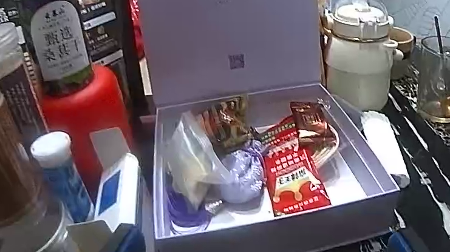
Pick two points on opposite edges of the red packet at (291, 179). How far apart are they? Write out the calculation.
Actual size: about 5.3 cm
Opposite edges: (267, 184), (316, 174)
Size in the image = sqrt((316 - 267)^2 + (184 - 174)^2) = 50 px
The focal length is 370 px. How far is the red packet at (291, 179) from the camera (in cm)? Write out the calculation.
Distance from the camera = focal length * actual size / size in the image = 370 * 5.3 / 50 = 39.2 cm
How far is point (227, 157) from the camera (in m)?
0.403
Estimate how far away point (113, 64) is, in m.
0.421
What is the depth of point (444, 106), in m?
0.487
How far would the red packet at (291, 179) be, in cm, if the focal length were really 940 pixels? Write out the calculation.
Distance from the camera = focal length * actual size / size in the image = 940 * 5.3 / 50 = 99.6 cm
